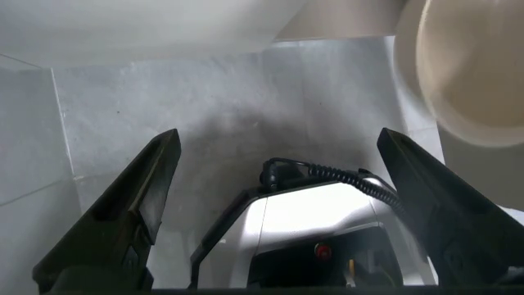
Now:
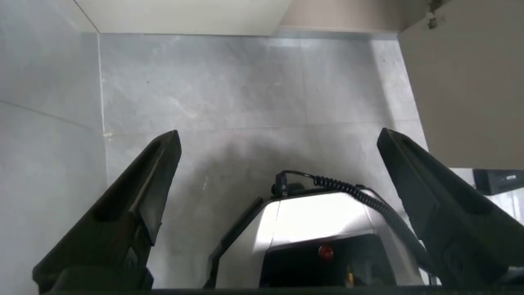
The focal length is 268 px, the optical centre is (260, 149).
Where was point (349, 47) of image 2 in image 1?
[359, 47]
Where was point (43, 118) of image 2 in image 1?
out of view
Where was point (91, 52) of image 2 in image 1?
[41, 88]
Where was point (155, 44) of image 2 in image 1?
[121, 64]
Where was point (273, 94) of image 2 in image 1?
[267, 114]
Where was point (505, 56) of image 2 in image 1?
out of view
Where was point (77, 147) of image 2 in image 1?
[35, 218]
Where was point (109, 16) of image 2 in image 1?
[47, 58]
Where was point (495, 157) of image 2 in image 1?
out of view
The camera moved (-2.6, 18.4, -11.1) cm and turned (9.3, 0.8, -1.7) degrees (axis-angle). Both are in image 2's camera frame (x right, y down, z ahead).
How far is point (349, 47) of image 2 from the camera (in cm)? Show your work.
Same point in image 1: (359, 47)
Lens distortion: small
Without the rotation = (359, 47) rotated by (-9.3, -0.8, 1.7) degrees = (353, 97)
Parallax in y = 97 - 47 = 50 px
Pixels from centre = 97 - 149 = -52 px
Depth = (focal length · move down - pixels from centre · move ahead) / parallax = (268 · 18.4 - (-52) · (-11.1)) / 50 = (4931.2 - 577.2) / 50 = 4354 / 50 = 87.1 cm
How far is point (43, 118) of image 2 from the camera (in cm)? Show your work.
Same point in image 1: out of view, so can't triangulate
Depth ≈ 42.4 cm
